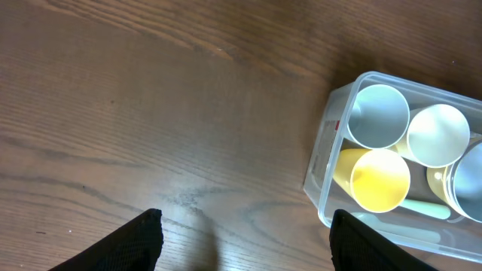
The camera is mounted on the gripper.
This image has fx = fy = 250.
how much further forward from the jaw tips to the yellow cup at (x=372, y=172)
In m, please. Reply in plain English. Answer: In the pointing direction, the distance still to close between the jaws and the yellow cup at (x=372, y=172) is 0.196 m.
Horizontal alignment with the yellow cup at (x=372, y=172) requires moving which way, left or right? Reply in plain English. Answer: With respect to the fingers, the yellow cup at (x=372, y=172) is located on the right.
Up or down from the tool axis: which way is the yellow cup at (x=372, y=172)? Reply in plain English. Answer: In the gripper's frame, the vertical direction toward the yellow cup at (x=372, y=172) is down.
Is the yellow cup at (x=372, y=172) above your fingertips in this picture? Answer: Yes.
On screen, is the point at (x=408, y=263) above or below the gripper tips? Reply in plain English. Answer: In the picture, the point at (x=408, y=263) is below the gripper tips.
